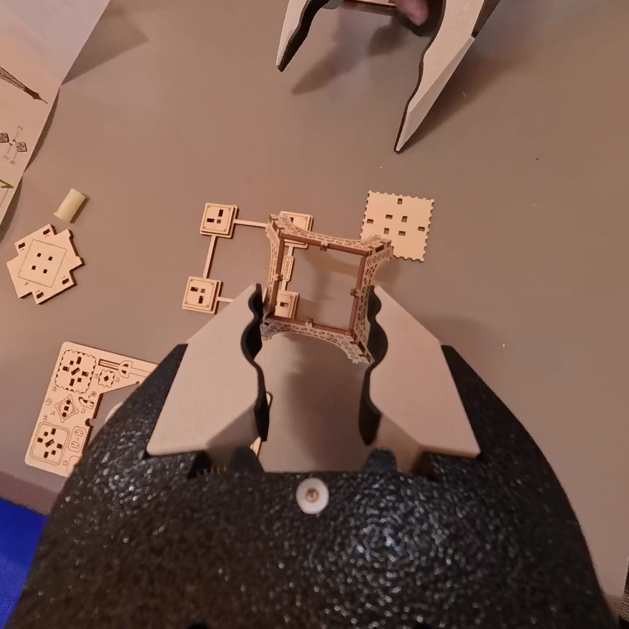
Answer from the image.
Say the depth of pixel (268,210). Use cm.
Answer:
20.2 cm
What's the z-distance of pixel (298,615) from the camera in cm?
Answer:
3.7 cm
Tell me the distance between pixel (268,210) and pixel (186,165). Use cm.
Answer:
7.9 cm
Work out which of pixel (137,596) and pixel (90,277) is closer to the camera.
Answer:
Pixel (137,596)
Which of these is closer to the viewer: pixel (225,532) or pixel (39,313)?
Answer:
Pixel (225,532)
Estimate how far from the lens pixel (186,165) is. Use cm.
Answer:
21.3 cm
